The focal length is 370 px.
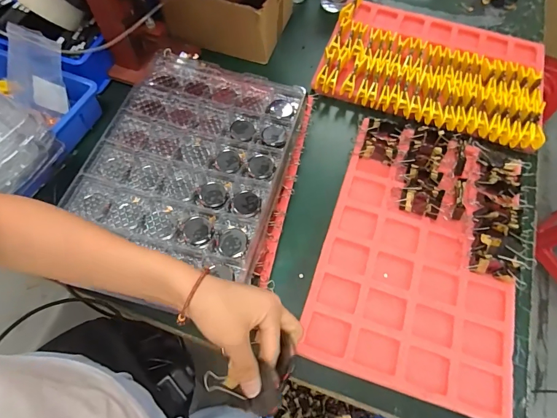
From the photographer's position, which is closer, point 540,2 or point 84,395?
point 84,395

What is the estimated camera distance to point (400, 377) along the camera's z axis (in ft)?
1.783

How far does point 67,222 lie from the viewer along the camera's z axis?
0.332 meters

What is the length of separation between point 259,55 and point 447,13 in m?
0.551

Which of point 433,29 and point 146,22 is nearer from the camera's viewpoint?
point 146,22

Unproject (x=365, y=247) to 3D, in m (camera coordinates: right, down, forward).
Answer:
(0.156, 0.068, 0.649)

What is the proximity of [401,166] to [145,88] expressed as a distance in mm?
508

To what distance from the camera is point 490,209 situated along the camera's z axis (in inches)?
25.64

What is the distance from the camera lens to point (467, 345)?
571 mm

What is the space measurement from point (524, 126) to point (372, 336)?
53.3 cm

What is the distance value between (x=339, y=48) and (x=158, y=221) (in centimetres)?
57.4

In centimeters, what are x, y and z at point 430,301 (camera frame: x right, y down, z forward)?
(25.5, 15.4, 60.5)

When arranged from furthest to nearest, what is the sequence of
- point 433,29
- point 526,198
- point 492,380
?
point 433,29 > point 526,198 > point 492,380

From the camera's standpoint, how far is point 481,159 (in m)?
0.731

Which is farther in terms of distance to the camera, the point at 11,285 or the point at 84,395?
the point at 11,285

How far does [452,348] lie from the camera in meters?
0.570

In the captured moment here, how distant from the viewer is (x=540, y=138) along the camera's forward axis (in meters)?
0.724

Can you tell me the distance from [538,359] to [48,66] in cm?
173.6

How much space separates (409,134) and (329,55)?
0.845 feet

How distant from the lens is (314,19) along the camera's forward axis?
1011 mm

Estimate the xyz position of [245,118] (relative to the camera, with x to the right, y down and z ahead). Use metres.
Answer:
(-0.059, -0.166, 0.673)

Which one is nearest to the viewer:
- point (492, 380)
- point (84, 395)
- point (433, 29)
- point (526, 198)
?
point (84, 395)

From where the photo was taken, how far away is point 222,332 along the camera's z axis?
31.3 cm
